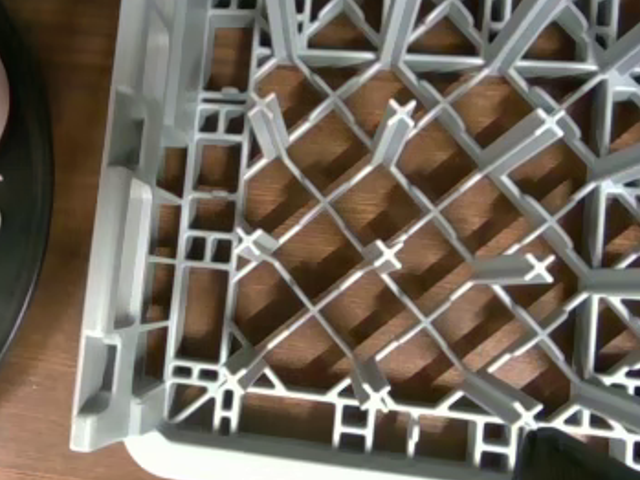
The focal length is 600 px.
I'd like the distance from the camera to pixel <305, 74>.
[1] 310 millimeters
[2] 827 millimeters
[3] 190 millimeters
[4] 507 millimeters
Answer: 1
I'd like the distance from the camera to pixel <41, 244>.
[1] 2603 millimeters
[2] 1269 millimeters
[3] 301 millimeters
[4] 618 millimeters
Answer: 3
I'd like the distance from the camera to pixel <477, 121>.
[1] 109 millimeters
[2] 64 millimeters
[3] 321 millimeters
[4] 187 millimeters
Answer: 3
